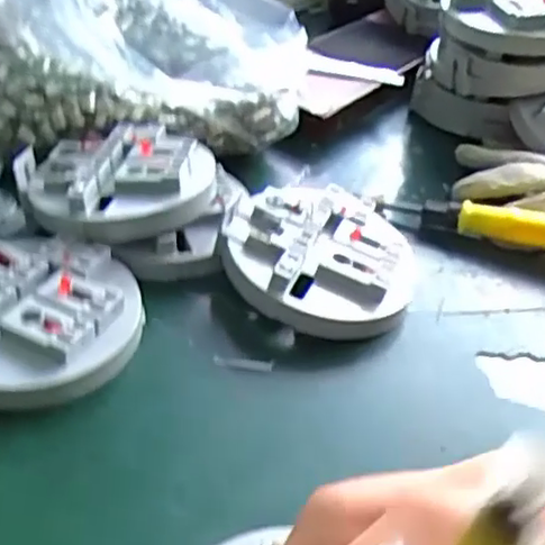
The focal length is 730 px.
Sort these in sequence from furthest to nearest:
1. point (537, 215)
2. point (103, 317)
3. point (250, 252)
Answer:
point (537, 215), point (250, 252), point (103, 317)

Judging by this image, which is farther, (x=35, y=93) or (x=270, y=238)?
(x=35, y=93)

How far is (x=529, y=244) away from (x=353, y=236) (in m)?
0.119

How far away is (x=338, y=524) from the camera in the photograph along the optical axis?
0.179 m

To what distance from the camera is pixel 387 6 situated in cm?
64.5

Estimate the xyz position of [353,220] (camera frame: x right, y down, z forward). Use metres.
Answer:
(0.044, -0.028, 0.401)

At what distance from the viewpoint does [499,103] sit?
20.87 inches

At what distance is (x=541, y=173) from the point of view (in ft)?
1.535

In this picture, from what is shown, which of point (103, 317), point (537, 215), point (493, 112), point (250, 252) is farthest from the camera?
point (493, 112)

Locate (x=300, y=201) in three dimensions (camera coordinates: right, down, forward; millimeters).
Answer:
(16, -40, 407)

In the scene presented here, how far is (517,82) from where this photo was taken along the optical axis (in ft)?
1.653

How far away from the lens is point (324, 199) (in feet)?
1.345

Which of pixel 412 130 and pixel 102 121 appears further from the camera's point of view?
pixel 412 130

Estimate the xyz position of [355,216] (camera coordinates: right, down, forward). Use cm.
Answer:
(4.6, -3.1, 40.6)

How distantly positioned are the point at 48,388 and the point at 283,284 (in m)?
0.119

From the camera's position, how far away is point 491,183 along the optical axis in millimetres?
465

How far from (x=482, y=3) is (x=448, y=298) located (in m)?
0.230

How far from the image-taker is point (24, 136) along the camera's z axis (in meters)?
0.437

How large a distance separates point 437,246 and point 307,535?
0.292 meters

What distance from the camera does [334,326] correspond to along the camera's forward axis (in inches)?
13.98

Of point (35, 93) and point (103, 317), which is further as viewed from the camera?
point (35, 93)

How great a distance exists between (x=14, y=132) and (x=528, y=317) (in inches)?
12.48

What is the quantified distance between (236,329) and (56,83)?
0.641ft
